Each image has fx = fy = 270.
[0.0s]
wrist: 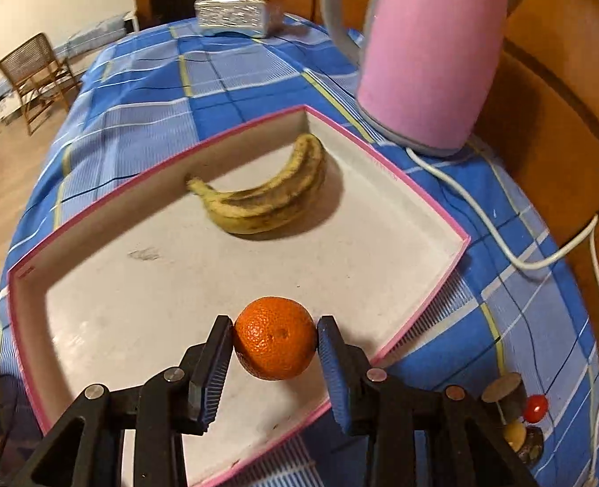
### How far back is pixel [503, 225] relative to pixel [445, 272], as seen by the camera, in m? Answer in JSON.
{"estimate_m": 0.070}

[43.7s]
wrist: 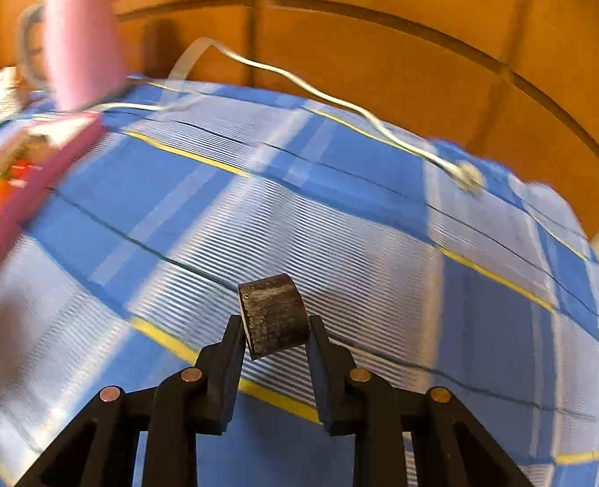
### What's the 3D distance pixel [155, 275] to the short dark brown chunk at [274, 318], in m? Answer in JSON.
{"estimate_m": 0.100}

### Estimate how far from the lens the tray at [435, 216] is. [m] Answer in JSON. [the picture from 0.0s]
{"estimate_m": 0.186}

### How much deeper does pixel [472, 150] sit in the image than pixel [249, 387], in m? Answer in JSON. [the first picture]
{"estimate_m": 0.143}

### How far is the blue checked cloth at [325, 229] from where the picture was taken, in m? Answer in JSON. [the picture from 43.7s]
{"estimate_m": 0.206}

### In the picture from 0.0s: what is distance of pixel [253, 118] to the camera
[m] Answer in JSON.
{"estimate_m": 0.266}

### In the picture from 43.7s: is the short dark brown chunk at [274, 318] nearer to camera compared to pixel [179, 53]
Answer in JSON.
{"estimate": true}

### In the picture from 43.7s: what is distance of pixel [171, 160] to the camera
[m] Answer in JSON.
{"estimate_m": 0.234}

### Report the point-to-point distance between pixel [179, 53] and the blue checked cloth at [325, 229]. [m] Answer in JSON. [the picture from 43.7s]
{"estimate_m": 0.456}

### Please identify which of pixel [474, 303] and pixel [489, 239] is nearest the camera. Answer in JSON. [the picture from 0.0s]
{"estimate": "pixel [474, 303]"}

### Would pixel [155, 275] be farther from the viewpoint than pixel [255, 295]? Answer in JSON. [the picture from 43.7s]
{"estimate": true}

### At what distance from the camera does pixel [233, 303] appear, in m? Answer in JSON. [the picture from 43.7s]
{"estimate_m": 0.156}

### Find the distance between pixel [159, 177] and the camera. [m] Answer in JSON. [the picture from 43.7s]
{"estimate_m": 0.217}

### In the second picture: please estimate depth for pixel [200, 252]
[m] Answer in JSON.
{"estimate_m": 0.175}

